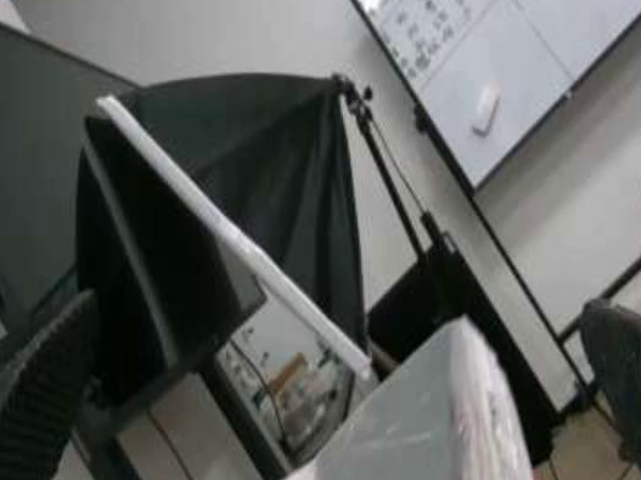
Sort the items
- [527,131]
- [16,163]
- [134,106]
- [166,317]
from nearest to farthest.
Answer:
[16,163] < [166,317] < [134,106] < [527,131]

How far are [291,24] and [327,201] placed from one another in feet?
5.08

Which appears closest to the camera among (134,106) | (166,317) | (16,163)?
(16,163)

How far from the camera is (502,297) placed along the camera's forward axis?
270.8cm

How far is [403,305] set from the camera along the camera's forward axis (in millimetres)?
2714

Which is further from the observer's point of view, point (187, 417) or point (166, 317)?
point (187, 417)

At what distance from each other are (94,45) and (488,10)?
1772mm

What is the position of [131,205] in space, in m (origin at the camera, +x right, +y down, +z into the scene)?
(-0.346, -0.045, 1.058)

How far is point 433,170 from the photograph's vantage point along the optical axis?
265.6cm

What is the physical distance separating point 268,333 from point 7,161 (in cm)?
194.1

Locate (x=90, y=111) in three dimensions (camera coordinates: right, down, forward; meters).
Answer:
(-0.449, -0.187, 1.130)

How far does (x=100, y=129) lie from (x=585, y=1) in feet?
6.28

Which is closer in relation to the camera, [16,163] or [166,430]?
[16,163]

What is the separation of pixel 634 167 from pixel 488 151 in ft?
2.59

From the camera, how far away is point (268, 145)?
4.115 ft

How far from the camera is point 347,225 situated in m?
1.26

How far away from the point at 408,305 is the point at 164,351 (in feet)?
6.31

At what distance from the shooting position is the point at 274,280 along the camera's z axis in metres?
1.17

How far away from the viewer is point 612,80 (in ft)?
8.81

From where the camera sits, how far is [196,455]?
1132mm

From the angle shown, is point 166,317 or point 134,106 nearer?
point 166,317

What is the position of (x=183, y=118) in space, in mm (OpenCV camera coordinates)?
(-285, -185, 1205)

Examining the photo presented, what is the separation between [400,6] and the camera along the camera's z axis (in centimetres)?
238.6
